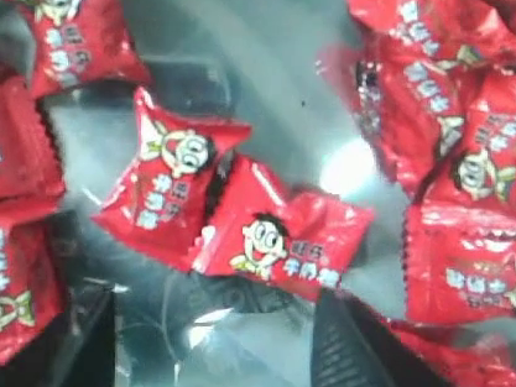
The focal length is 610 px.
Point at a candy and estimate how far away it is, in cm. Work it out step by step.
Position in the image: (155, 209)
Edges: (143, 252), (191, 118)
Size in the image = sqrt((191 - 143)**2 + (252 - 118)**2) = 142 px
Real size ~ 3.4 cm
Distance = focal length * real size / size in the image = 610 * 3.4 / 142 = 14.6 cm
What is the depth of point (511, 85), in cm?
14.8
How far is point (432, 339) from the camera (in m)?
0.158
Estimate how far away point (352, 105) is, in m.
0.155
